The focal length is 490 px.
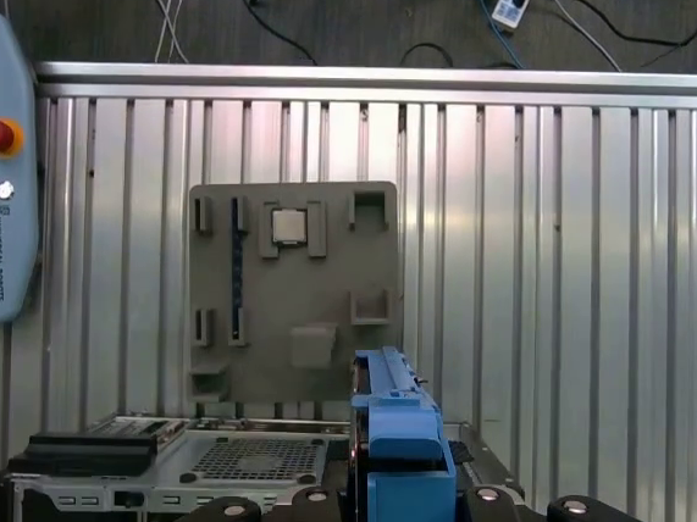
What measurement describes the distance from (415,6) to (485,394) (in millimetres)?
1220

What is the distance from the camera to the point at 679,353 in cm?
47.7

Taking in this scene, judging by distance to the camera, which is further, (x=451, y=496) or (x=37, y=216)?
(x=37, y=216)

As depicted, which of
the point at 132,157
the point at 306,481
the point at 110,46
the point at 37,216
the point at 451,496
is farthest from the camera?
the point at 110,46

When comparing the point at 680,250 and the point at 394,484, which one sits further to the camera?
the point at 680,250

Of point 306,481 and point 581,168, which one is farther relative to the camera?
point 581,168

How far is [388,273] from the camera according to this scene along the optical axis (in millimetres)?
481

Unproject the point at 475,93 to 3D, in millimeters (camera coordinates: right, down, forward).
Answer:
(131, -172, 498)

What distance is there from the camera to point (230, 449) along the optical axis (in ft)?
1.262

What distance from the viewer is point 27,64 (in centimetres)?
47.9

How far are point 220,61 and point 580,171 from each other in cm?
116.1

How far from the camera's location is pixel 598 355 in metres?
0.479

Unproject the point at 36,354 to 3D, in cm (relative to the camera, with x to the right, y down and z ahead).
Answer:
(-31.8, 9.5, 49.5)

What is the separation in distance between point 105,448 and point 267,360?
166 mm

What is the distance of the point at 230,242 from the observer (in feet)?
1.592

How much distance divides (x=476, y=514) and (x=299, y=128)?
449 millimetres

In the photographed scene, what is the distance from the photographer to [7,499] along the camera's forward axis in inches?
12.42

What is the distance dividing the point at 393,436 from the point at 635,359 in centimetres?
45.8

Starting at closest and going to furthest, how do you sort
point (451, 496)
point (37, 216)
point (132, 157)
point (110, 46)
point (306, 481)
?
point (451, 496) < point (306, 481) < point (37, 216) < point (132, 157) < point (110, 46)

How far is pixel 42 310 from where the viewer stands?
49.8 cm

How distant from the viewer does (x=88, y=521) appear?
0.433m

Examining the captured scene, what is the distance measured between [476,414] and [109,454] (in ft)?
1.082

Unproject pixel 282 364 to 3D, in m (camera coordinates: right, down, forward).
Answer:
(-0.065, 0.102, 0.477)
